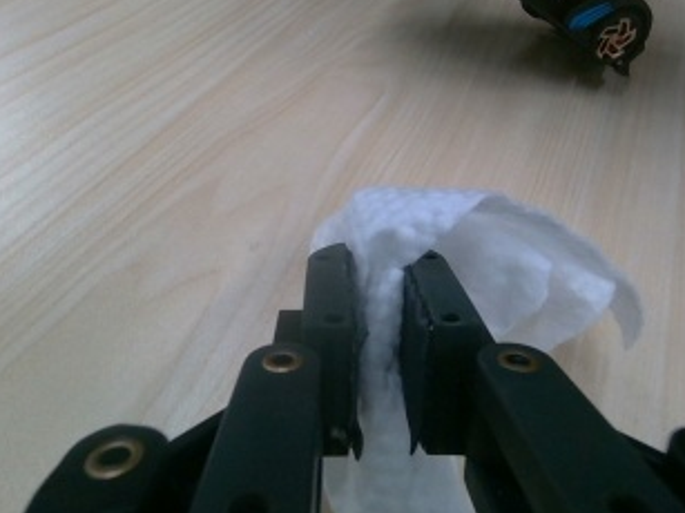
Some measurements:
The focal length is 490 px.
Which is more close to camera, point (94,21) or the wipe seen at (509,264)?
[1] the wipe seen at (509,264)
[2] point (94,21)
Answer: 1
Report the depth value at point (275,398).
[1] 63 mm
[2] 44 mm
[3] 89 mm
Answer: 1
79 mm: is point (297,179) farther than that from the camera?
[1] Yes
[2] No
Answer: 1
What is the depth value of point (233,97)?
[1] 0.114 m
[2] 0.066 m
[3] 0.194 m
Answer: 3
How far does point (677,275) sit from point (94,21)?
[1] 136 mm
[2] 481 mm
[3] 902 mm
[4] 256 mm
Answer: 4
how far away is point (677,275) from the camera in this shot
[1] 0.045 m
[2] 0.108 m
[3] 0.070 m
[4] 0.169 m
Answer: 4
